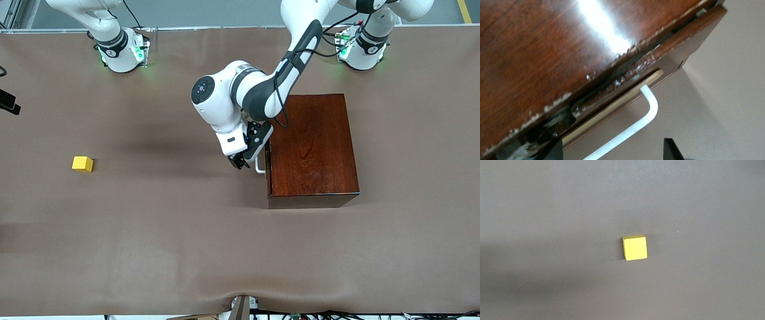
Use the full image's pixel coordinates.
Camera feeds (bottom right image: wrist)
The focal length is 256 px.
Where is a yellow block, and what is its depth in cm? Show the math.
Position in the image: (635, 248)
Edges: (633, 236), (636, 259)
Size in pixels = √((636 − 633)² + (259 − 236)²) = 23 px
Real size ≈ 5.4 cm
Distance from the camera = focal length × real size / size in pixels = 256 × 5.4 / 23 = 60.1 cm
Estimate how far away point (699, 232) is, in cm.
61.9
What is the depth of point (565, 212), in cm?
60.3
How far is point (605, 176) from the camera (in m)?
0.584
